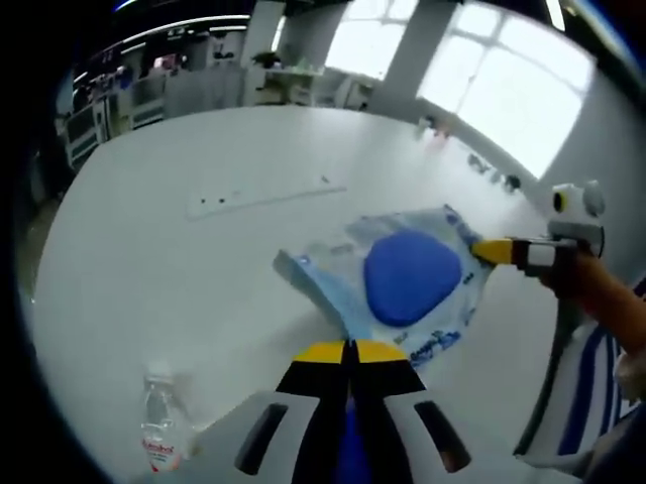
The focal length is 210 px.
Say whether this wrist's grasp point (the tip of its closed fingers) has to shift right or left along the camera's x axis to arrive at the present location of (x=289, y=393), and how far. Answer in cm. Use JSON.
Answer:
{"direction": "left", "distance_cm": 1.7}

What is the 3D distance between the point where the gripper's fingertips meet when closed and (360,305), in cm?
2.4

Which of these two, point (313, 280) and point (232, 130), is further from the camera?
point (232, 130)

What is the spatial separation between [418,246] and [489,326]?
0.245 meters

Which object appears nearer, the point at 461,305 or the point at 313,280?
the point at 313,280

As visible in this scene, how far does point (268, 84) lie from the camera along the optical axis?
3.795 m

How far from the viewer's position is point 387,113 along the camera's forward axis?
97.23 inches

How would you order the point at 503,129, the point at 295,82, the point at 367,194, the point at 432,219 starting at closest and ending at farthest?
the point at 432,219 < the point at 367,194 < the point at 503,129 < the point at 295,82

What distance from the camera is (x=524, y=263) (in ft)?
0.545

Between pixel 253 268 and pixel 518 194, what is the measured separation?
63.12 inches

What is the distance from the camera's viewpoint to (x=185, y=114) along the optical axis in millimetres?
670

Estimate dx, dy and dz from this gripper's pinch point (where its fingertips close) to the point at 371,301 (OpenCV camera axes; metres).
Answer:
(0.022, -0.015, 0.016)

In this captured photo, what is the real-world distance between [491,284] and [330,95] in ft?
9.473

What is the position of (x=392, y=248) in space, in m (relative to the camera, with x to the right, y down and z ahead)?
(0.039, 0.000, 0.170)

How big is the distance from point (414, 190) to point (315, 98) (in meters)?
2.411

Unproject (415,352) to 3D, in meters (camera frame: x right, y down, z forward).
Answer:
(0.049, 0.071, 0.129)

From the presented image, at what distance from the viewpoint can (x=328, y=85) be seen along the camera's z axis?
2.193m

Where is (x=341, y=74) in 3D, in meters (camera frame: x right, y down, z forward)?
(-0.020, -2.276, 2.115)

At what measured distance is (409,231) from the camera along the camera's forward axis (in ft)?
0.643

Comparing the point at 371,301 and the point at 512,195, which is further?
the point at 512,195

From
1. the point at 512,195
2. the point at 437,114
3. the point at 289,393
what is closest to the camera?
the point at 289,393

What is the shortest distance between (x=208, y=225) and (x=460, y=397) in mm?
414

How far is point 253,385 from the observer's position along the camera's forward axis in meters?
0.160

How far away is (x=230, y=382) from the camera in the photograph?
154mm

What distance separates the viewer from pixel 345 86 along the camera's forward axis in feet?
7.194

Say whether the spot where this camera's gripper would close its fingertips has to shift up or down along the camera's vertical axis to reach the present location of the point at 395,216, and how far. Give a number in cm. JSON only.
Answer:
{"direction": "up", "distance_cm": 8.2}

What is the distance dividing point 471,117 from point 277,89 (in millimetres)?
4074
